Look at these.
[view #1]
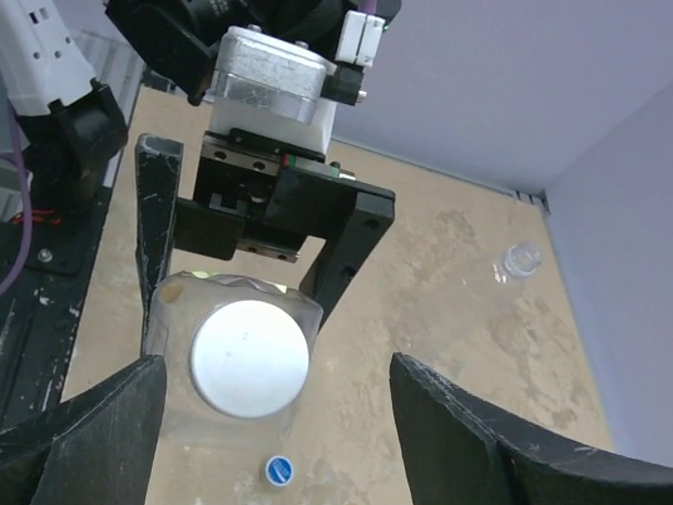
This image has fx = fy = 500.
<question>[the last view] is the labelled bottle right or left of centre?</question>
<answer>Right.</answer>
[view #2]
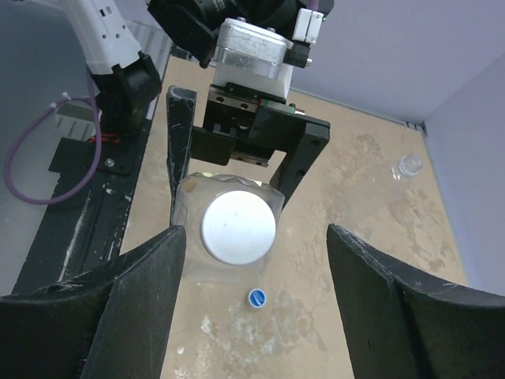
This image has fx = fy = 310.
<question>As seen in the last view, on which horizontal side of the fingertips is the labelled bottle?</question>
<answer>Right.</answer>
